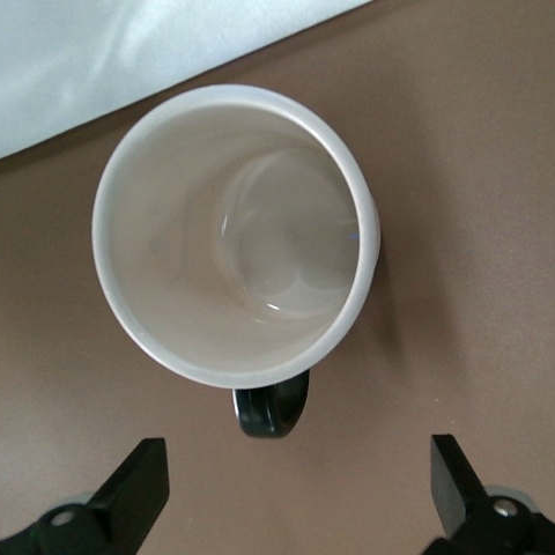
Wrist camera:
Camera view: the mug left or right of the gripper?
Answer:
For the mug, it's left.
Left or right of the gripper: the glossy white cloth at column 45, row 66?
Answer:
For the glossy white cloth, it's left.
From the wrist camera's point of view, how high or low is the mug relative to the gripper's aim?
Answer:
You need 7.5cm up.
